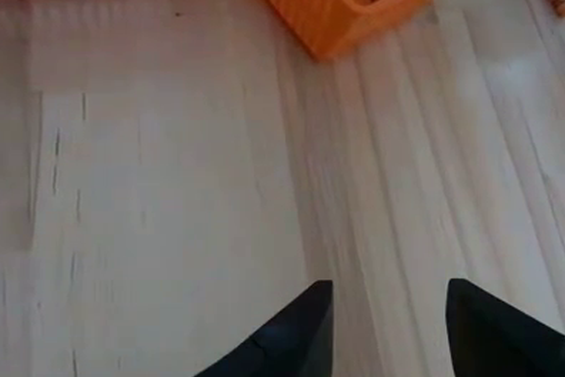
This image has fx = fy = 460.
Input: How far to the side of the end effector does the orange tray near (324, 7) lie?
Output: Left 2.3 cm
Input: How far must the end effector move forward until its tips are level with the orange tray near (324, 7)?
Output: 15.1 cm
